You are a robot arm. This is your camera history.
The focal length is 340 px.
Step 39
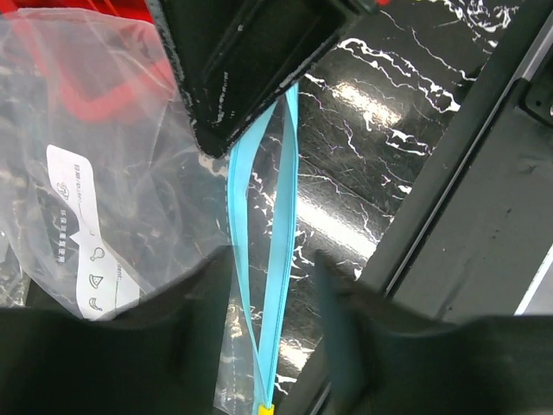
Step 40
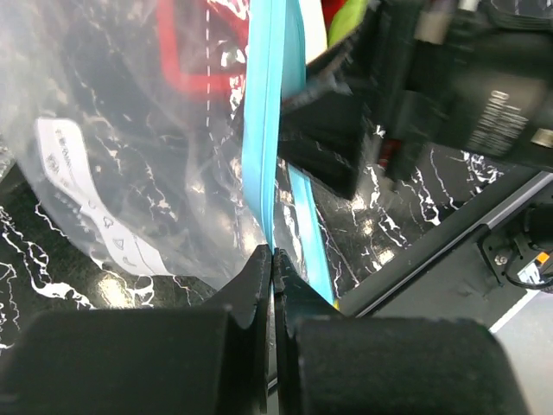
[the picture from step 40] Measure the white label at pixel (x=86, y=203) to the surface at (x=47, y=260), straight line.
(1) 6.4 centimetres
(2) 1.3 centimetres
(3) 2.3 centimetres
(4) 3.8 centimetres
(1)

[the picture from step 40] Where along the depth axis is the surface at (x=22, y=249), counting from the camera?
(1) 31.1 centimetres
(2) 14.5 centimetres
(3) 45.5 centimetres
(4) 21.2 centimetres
(1)

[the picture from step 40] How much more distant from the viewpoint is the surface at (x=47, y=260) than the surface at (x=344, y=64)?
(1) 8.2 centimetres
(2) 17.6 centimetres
(2)

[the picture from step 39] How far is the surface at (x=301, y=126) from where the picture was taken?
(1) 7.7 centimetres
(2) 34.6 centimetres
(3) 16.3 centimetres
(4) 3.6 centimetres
(2)

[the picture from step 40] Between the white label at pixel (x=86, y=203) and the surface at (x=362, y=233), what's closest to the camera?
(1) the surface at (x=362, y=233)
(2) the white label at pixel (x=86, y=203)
(2)

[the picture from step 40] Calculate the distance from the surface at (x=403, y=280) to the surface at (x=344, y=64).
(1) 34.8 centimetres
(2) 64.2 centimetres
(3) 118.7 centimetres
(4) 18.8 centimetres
(1)

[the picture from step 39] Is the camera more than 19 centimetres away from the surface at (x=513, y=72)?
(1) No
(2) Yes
(2)

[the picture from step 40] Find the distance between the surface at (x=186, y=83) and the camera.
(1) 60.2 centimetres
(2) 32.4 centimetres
(2)

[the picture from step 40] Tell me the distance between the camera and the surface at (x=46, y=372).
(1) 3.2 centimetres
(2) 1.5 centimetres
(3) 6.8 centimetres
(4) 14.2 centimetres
(1)

